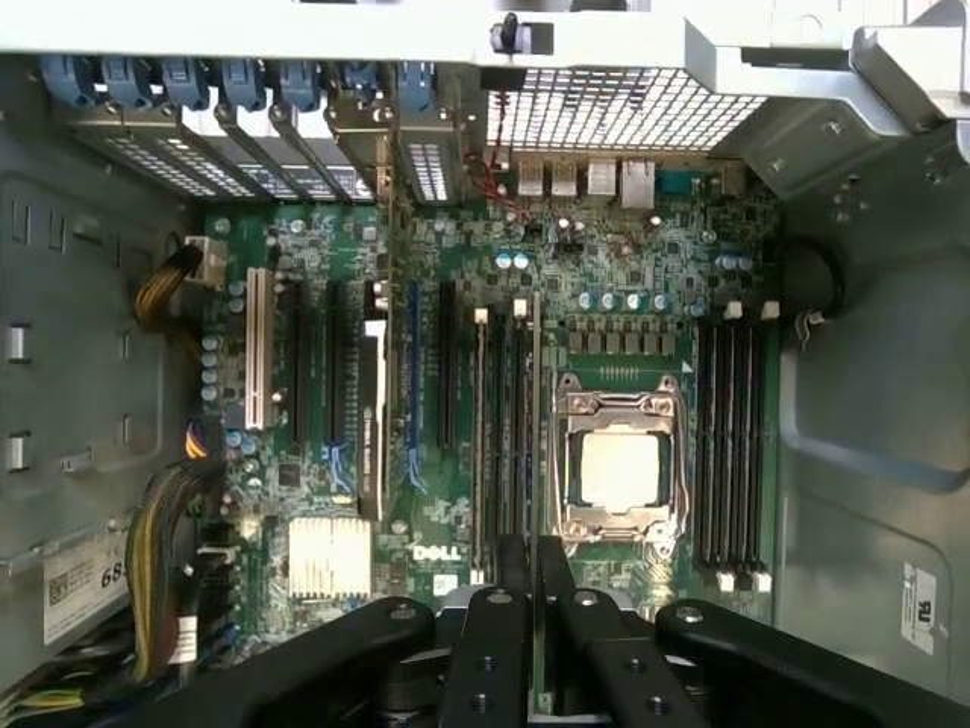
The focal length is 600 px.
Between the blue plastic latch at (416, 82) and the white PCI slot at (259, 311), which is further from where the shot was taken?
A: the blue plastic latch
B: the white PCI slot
B
